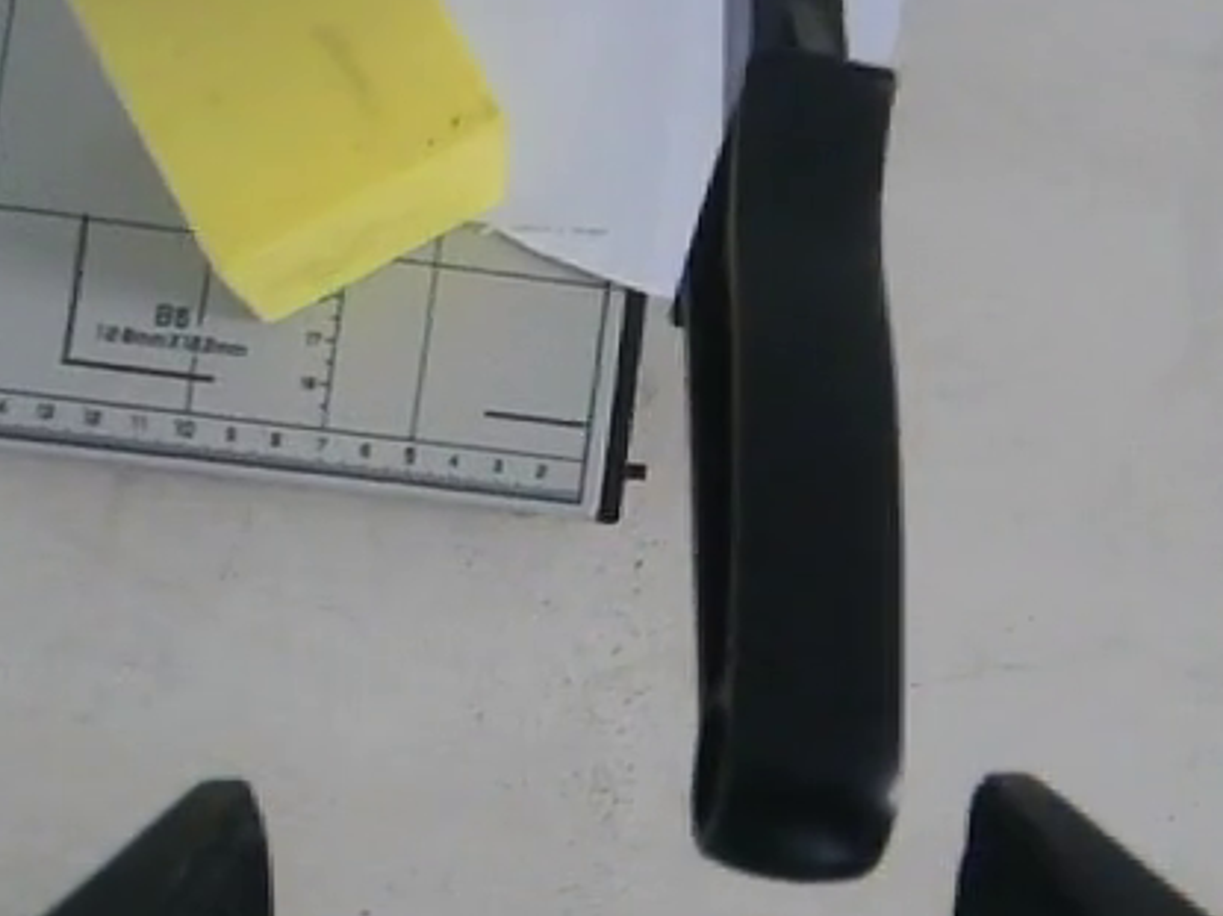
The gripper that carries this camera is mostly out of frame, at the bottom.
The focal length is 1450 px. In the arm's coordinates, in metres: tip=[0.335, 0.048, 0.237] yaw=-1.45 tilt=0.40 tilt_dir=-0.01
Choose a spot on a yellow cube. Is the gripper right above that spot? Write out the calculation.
Yellow cube: pixel (290, 66)
Going straight down, the gripper lands at: (546, 652)
Error right in the image ≈ -0.053 m
Error up in the image ≈ 0.115 m
Image right, in the arm's axes = (cos(yaw), sin(yaw)) = (cos(-1.45), sin(-1.45)) = (0.121, -0.993)
Image up, in the arm's axes = (-sin(yaw), cos(yaw)) = (0.993, 0.121)
Move = error right × image right + error up × image up = -0.053 × (0.121, -0.993) + 0.115 × (0.993, 0.121) = (0.108, 0.067) m
New position = tip + move = (0.335, 0.048) + (0.108, 0.067) = (0.443, 0.115) m
Distance to move = √(0.108² + 0.067²) = 0.127 m
Lined up (within 0.02 m)? 0.127 ≥ 0.02, so no
